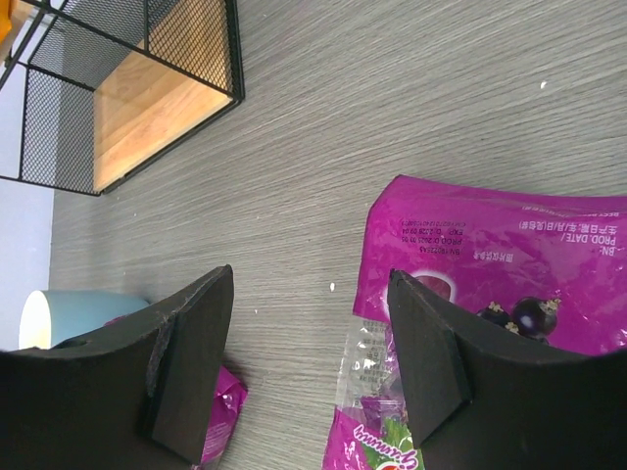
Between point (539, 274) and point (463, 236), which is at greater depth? point (463, 236)
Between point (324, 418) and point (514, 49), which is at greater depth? point (324, 418)
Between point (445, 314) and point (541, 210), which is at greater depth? point (541, 210)
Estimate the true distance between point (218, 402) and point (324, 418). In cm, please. 9.0 centimetres
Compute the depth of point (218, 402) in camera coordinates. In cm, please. 30.0 centimetres
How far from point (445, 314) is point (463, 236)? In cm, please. 7.8 centimetres
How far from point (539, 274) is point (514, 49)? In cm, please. 13.6 centimetres
